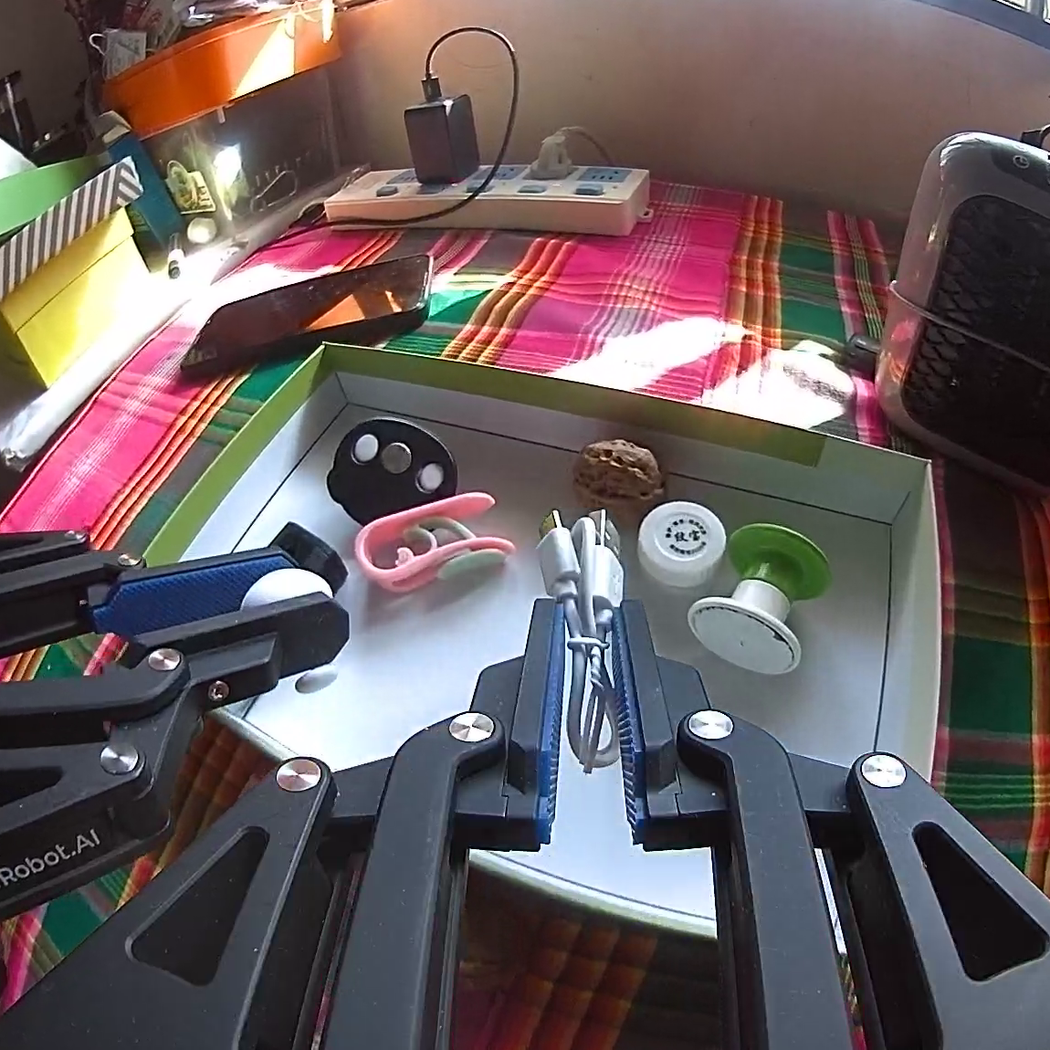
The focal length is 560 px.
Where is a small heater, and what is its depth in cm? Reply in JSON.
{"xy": [1039, 289], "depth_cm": 13.6}
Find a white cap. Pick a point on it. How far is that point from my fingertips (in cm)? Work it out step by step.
Where the fingertips would meet: pixel (585, 631), depth ≈ 12.9 cm
White cap: pixel (678, 540), depth ≈ 16.7 cm
Ahead = object depth − fingertip depth = 16.7 − 12.9 = 3.8 cm
Right of the fingertips ≈ 2.8 cm
Down from the fingertips ≈ -1.7 cm
Total distance = √(ahead² + right² + down²) = √(3.8² + 2.8² + (-1.7)²) = 5.0 cm
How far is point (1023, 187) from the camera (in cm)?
12.2
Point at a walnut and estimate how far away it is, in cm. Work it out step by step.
Position in the image: (618, 475)
Edge pixels: (574, 468), (665, 486)
Apparent size = √((665 − 574)² + (486 − 468)²) = 93 px
Actual size ≈ 3.0 cm
Distance = focal length × actual size / apparent size = 560 × 3.0 / 93 = 18.1 cm
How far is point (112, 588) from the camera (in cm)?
9.9
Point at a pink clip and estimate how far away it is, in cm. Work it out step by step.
Position in the image: (414, 528)
Edge pixels: (421, 506), (442, 577)
Apparent size = √((442 − 421)² + (577 − 506)²) = 74 px
Actual size ≈ 2.4 cm
Distance = focal length × actual size / apparent size = 560 × 2.4 / 74 = 18.2 cm
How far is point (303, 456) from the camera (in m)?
0.224
